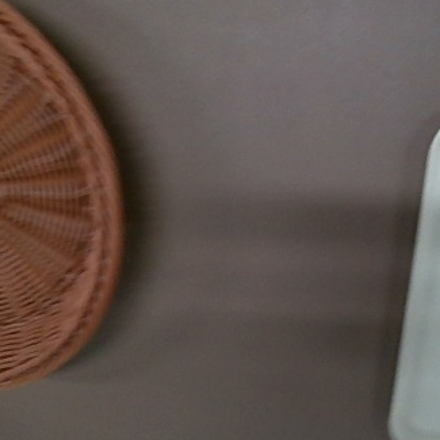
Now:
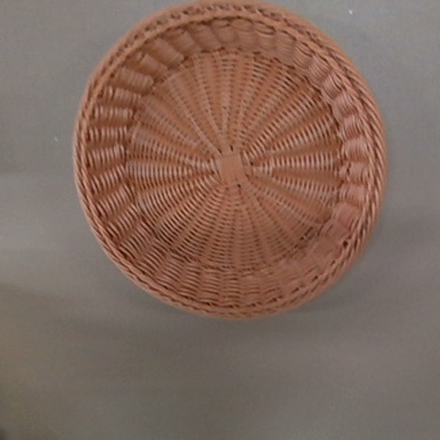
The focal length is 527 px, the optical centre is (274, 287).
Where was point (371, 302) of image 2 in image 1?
[154, 380]
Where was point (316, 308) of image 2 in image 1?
[86, 379]
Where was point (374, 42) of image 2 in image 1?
[133, 31]
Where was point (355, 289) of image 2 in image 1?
[133, 361]
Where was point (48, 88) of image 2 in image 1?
out of view
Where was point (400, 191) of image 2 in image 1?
[181, 240]
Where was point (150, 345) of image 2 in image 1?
out of view
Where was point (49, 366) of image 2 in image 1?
out of view
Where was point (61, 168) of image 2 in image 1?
out of view
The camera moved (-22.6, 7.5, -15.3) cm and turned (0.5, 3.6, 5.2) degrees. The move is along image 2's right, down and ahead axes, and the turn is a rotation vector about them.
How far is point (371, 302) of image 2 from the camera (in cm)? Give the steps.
Same point in image 1: (154, 380)
Lens distortion: small
With the camera's turn undone = (154, 380) rotated by (-0.5, -3.6, -5.2) degrees = (128, 398)
Shift in x = 128 - 371 = -243 px
Pixels from centre = 128 - 274 = -146 px
Depth = (focal length × move right - pixels from centre × move ahead) / shift = (527 × (-22.6) - (-146) × (-15.3)) / (-243) = (-11910.2 - 2233.8) / (-243) = -14144 / (-243) = 58.2 cm
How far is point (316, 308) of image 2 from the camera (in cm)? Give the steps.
Same point in image 1: (86, 379)
Lens distortion: small
With the camera's turn undone = (86, 379) rotated by (-0.5, -3.6, -5.2) degrees = (57, 405)
Shift in x = 57 - 316 = -259 px
Pixels from centre = 57 - 274 = -217 px
Depth = (focal length × move right - pixels from centre × move ahead) / shift = (527 × (-22.6) - (-217) × (-15.3)) / (-259) = (-11910.2 - 3320.1) / (-259) = -15230.3 / (-259) = 58.8 cm
